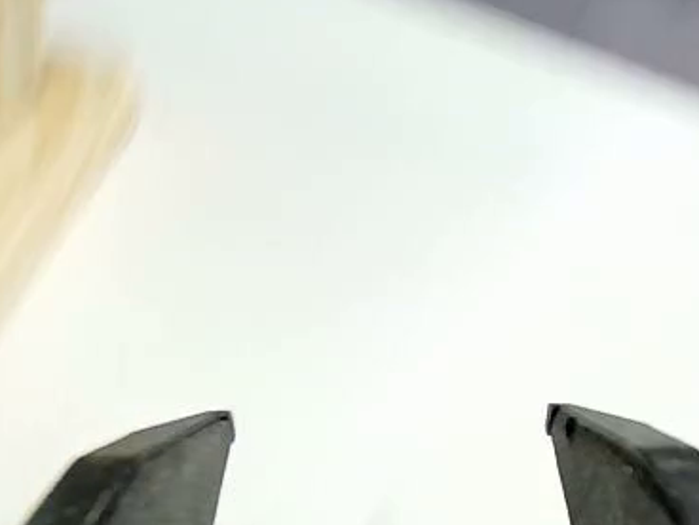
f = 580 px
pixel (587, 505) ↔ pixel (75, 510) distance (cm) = 6.8
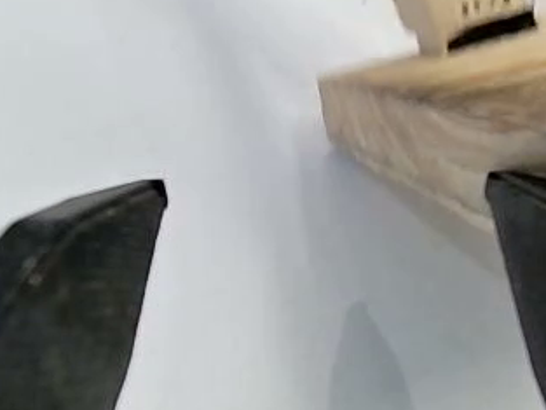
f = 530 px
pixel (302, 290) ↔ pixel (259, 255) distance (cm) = 2.0
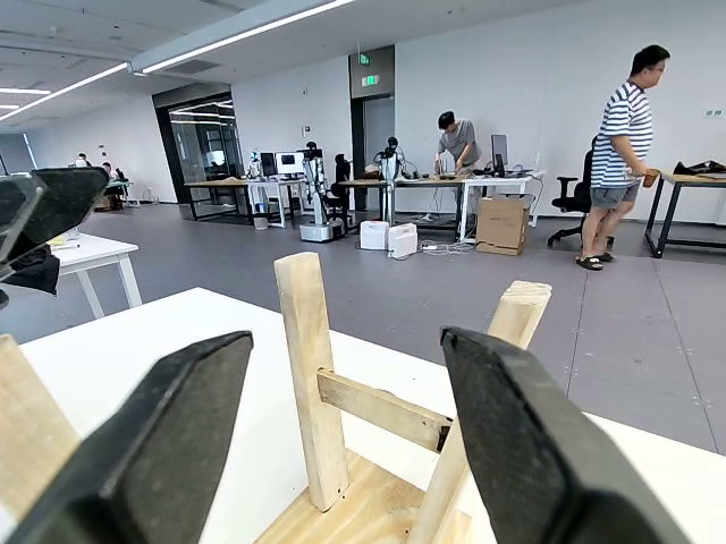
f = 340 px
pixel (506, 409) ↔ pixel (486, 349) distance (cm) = 1.4
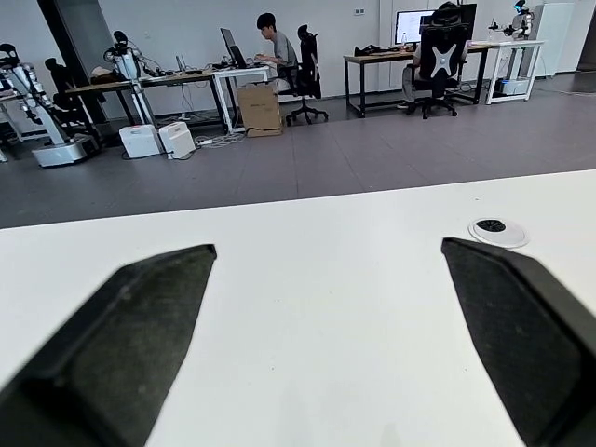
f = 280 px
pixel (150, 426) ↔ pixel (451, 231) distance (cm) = 35.2
